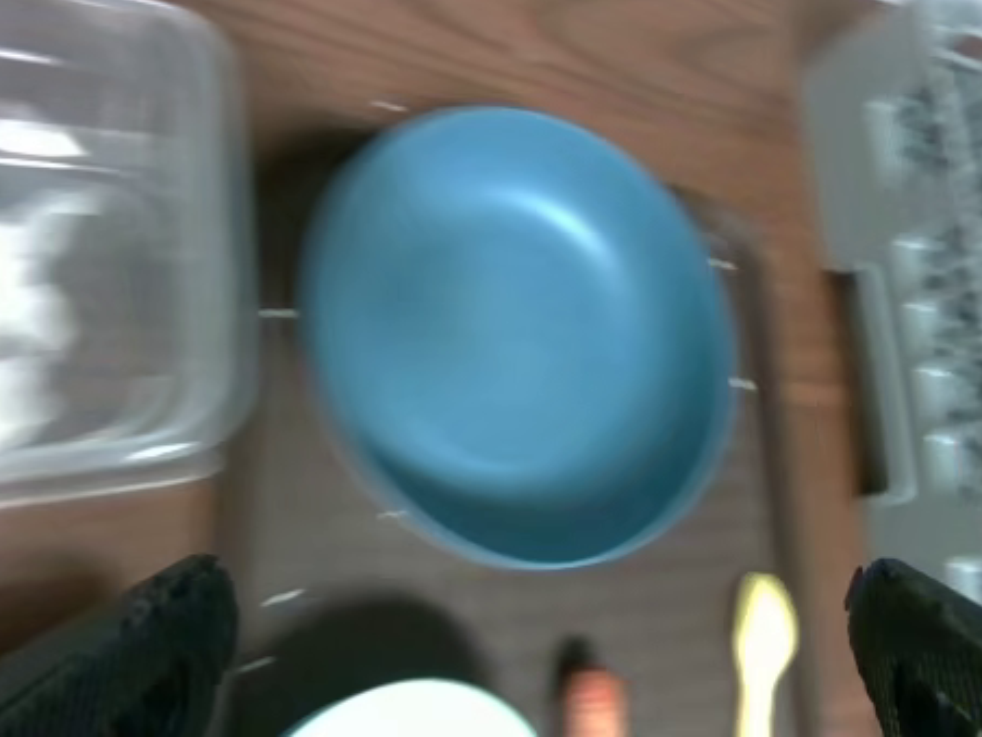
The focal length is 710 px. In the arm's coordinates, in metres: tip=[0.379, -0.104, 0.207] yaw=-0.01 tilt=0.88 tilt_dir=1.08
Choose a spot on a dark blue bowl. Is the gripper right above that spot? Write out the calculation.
Dark blue bowl: pixel (520, 331)
Spot straight below the gripper: (268, 574)
Offset right in the picture: about 0.106 m
Offset up in the picture: about 0.116 m
Picture right, in the arm's axes = (cos(yaw), sin(yaw)) = (cos(-0.01), sin(-0.01)) = (1.000, -0.010)
Picture up, in the arm's axes = (-sin(yaw), cos(yaw)) = (0.010, 1.000)
Move = offset right * picture right + offset up * picture up = 0.106 * (1.000, -0.010) + 0.116 * (0.010, 1.000) = (0.107, 0.115) m
New position = tip + move = (0.379, -0.104) + (0.107, 0.115) = (0.486, 0.011) m
Length of the move = sqrt(0.107^2 + 0.115^2) = 0.157 m
Lined up (within 0.02 m)? 0.157 >= 0.02, so no
